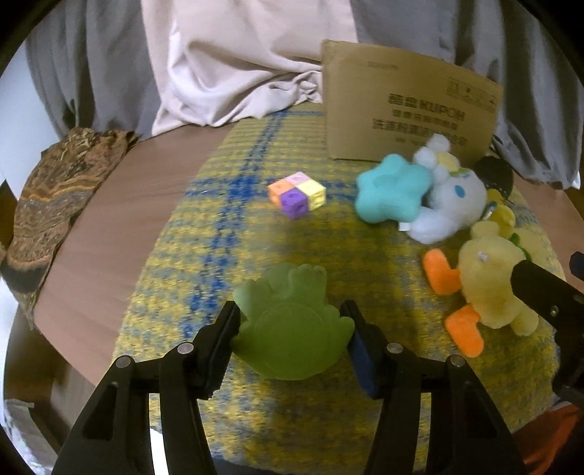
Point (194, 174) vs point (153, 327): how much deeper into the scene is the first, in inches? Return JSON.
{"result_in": 5.5}
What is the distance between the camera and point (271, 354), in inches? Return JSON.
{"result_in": 3.6}
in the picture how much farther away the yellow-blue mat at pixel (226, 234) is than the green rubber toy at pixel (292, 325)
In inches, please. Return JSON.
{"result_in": 4.3}
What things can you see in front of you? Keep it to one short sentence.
I see a green toy, several plush toys, a small multicoloured block, a cardboard box, a checked cloth and curtains.
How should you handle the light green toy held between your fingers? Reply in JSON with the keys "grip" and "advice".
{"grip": "gentle but secure", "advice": "Hold it from both sides without squeezing hard, and lower it slowly before letting go."}
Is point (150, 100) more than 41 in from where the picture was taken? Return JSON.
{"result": false}
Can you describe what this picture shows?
Black gripper fingers hold a light green toy above a table with a yellow and blue checked cloth, where plush toys, a small colourful cube-shaped object and a cardboard box also sit.
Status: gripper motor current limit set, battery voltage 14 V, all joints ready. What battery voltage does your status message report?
14 V
